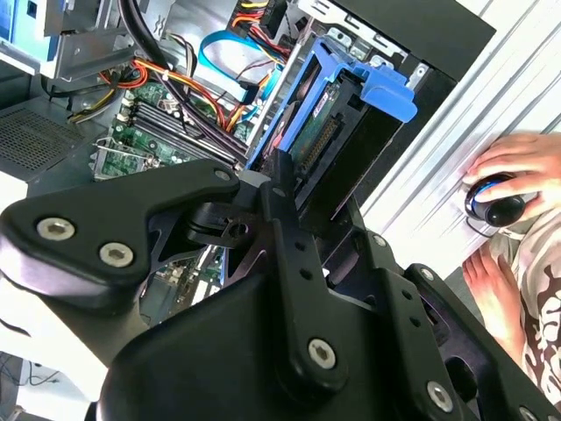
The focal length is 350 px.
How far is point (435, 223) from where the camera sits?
48.6cm

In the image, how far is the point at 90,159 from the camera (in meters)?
0.419

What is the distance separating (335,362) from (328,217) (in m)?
0.075

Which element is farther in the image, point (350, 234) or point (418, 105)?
point (418, 105)

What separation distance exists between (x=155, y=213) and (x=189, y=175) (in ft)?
0.069

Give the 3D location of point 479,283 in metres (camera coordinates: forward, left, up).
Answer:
(0.660, -0.383, -0.144)

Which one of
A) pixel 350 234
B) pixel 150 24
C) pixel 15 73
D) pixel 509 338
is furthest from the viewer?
pixel 509 338

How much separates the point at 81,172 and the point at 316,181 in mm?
376

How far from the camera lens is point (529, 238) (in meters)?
0.691

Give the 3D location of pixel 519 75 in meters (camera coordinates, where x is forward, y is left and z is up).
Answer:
(0.384, -0.268, 0.148)

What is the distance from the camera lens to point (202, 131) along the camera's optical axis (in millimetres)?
360

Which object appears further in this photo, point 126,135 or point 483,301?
point 483,301

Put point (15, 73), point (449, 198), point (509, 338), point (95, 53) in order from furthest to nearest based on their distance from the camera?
point (509, 338) → point (449, 198) → point (15, 73) → point (95, 53)

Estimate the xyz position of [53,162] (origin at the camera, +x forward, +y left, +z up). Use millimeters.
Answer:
(339, 223, 45)

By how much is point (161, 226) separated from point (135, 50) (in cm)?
32.5

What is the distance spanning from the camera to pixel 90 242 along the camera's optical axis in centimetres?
6.7

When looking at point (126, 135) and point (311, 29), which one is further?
point (126, 135)

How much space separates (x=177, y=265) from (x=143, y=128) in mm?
206

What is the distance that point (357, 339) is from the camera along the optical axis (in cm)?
7.9

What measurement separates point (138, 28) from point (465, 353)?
30.5 cm

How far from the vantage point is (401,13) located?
20.9 centimetres

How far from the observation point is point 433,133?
421 mm

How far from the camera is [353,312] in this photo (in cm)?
8.7
